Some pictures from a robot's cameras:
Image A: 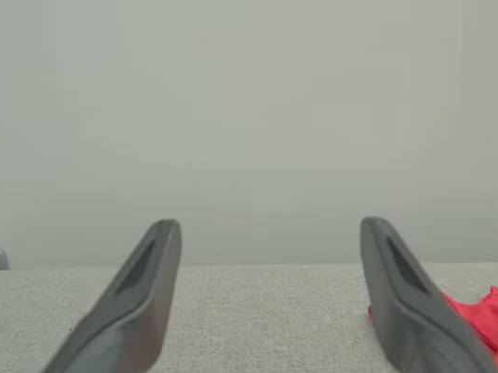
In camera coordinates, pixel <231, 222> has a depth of 698 mm.
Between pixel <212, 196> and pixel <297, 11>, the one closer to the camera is pixel <297, 11>.
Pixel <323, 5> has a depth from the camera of 578 mm.
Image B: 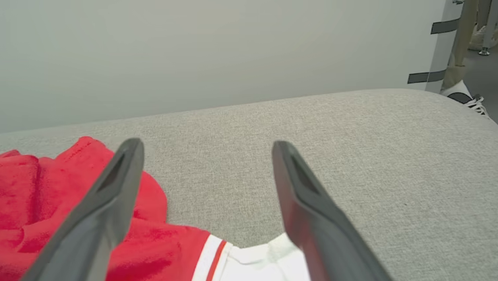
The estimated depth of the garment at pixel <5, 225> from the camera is 222 mm.
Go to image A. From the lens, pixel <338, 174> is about 666 mm away.
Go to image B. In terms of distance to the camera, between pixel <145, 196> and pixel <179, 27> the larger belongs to pixel <179, 27>.
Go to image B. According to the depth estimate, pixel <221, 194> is 288 mm from the camera.
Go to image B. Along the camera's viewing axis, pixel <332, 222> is 80 mm out.
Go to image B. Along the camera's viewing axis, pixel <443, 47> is 613 mm out.
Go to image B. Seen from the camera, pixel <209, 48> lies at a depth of 576 mm.
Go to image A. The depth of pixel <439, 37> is 591 mm.
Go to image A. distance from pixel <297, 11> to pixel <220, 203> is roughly 285 mm
